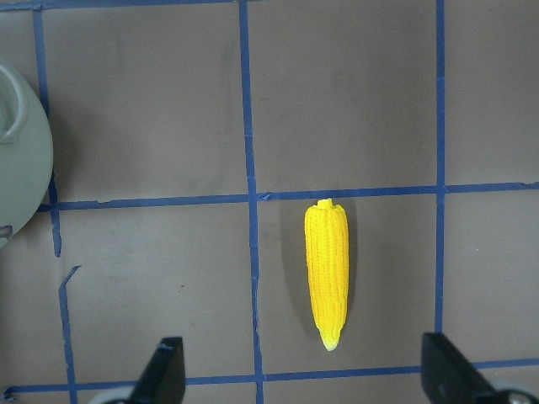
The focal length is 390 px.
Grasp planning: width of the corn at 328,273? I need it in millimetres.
50
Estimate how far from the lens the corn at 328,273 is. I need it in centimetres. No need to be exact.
45
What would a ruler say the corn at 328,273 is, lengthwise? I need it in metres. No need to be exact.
0.19
